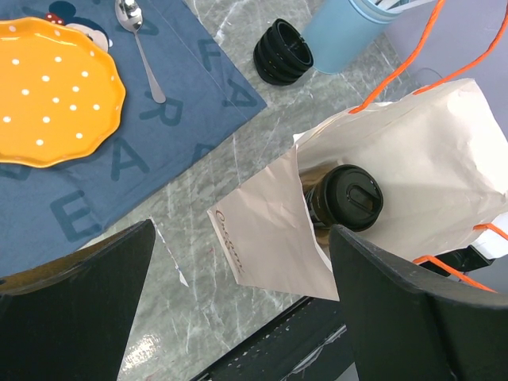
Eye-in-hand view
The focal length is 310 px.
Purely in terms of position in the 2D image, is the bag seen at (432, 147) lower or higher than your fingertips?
higher
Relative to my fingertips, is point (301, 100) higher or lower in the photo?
higher
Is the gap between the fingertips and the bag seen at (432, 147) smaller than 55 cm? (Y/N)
Y
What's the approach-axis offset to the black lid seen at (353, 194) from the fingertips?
around 16.8 cm
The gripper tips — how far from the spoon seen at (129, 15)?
around 43.8 cm
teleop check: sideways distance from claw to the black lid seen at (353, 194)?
right by 13.1 cm
